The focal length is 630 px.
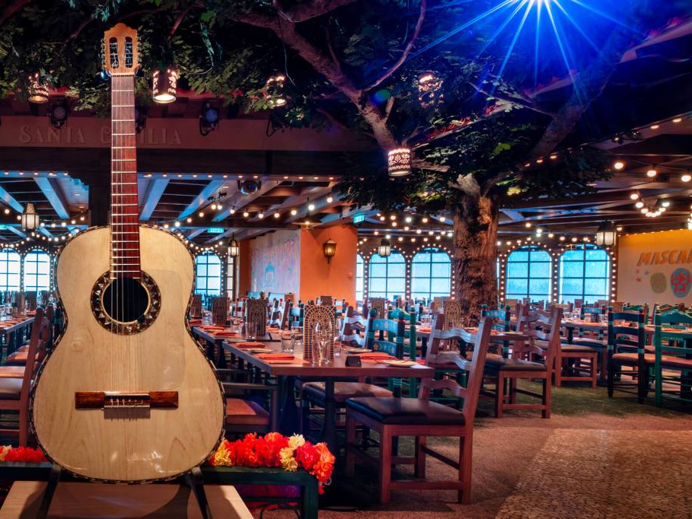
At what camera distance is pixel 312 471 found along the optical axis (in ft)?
5.74

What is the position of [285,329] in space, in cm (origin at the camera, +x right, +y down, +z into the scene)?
(-64, 73, 663)

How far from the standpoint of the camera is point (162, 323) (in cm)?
148

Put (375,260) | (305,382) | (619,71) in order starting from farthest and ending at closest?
(375,260) → (619,71) → (305,382)

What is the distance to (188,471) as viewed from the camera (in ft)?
4.66

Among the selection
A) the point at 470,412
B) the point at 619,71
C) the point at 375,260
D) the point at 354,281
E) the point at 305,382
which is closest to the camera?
the point at 470,412

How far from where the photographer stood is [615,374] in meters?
8.22

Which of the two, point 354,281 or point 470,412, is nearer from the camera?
point 470,412

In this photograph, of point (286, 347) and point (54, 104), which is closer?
point (286, 347)

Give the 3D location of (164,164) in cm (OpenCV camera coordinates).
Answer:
(-234, -122, 811)

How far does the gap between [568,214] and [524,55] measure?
10.4 meters

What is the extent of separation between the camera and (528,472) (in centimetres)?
393

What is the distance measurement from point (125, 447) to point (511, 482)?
2.87 m

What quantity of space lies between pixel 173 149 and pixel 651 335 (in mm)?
7495

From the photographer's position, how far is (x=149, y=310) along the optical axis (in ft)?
4.86

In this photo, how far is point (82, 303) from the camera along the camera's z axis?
145 cm

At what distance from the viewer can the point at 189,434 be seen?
4.71 ft

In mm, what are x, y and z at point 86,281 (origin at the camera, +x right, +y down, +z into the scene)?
(-602, 52, 1456)

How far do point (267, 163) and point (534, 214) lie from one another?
323 inches

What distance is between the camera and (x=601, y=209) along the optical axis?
13493 mm

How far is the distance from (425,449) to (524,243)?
1756 cm

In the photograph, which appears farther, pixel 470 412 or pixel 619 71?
pixel 619 71

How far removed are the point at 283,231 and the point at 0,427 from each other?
12964 mm
